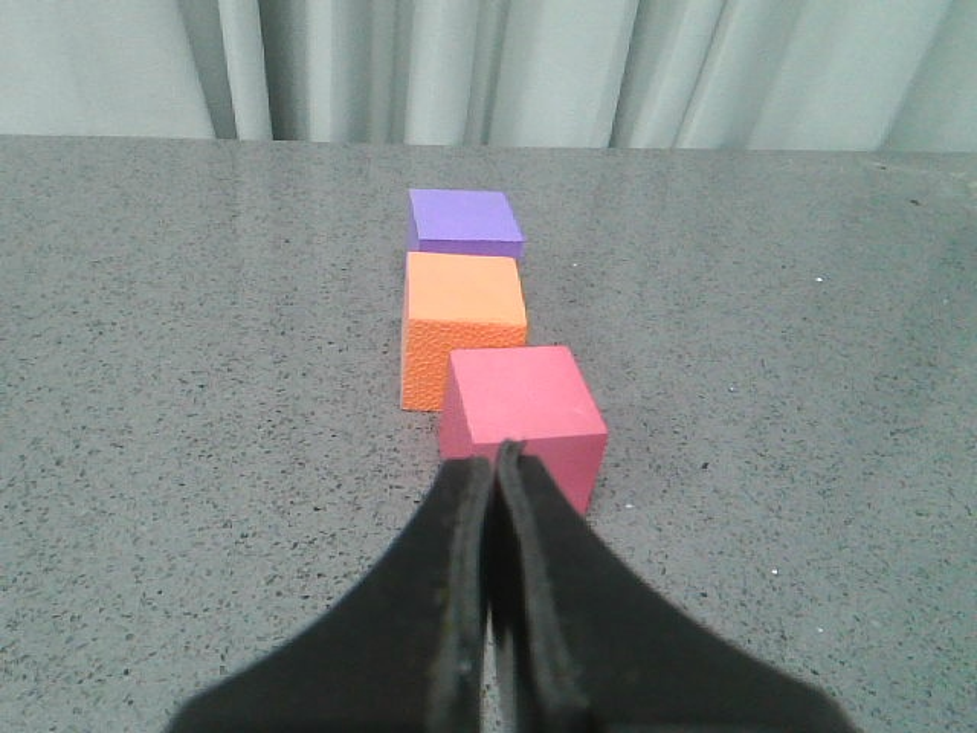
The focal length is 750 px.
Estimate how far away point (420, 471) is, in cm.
35.8
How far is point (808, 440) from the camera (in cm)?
41.1
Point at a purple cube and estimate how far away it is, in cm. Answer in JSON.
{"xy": [452, 222], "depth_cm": 43.4}
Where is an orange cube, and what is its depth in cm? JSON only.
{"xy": [463, 298], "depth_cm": 37.2}
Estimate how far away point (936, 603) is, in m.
0.334
